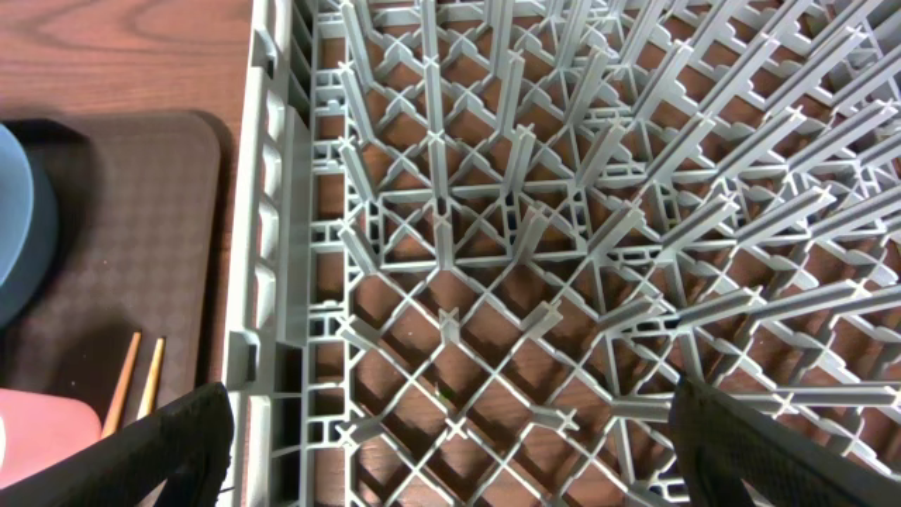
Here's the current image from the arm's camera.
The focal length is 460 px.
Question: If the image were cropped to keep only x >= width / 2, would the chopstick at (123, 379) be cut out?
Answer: yes

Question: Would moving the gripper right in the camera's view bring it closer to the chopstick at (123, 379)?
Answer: no

